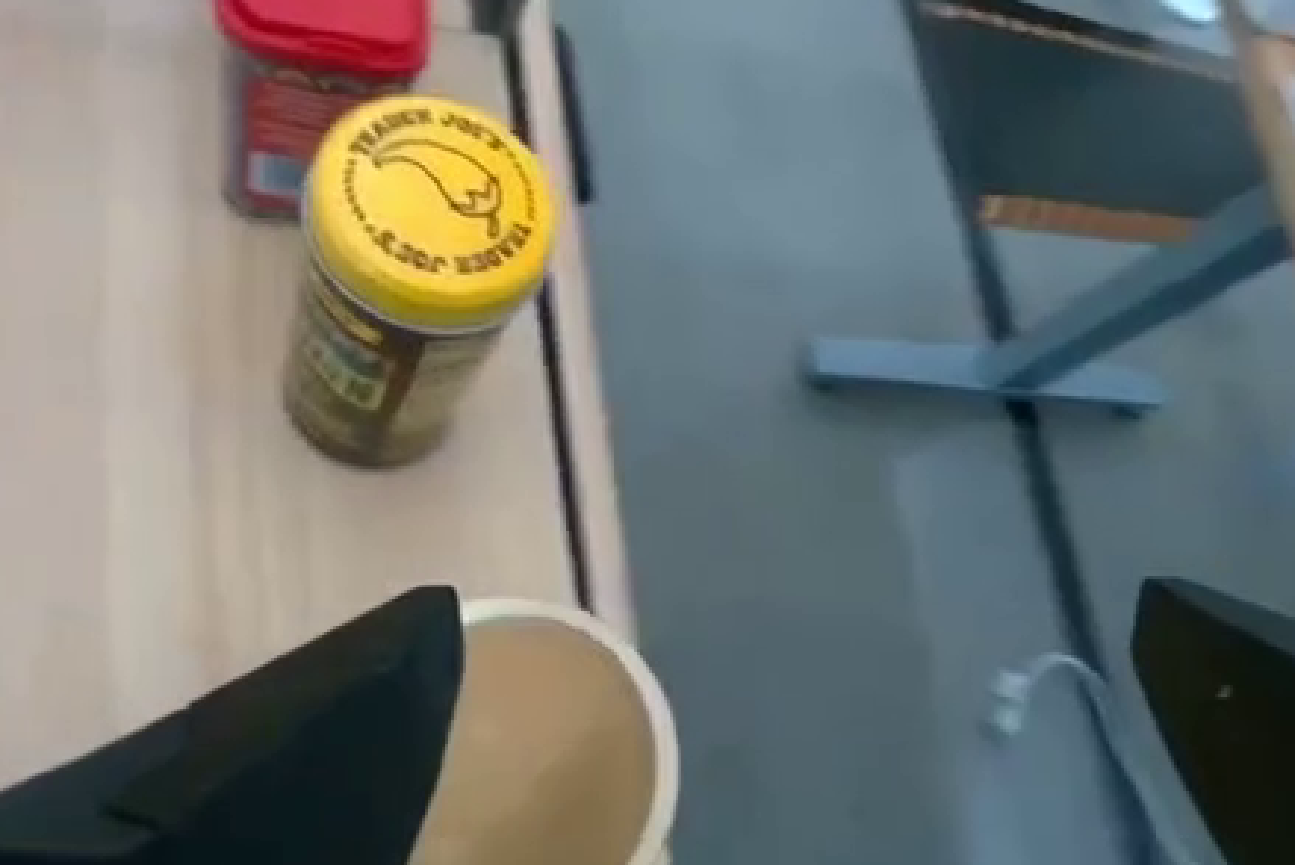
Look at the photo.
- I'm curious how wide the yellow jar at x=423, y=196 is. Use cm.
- That'd be about 4.4 cm.
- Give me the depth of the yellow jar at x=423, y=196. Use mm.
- Looks like 189 mm.
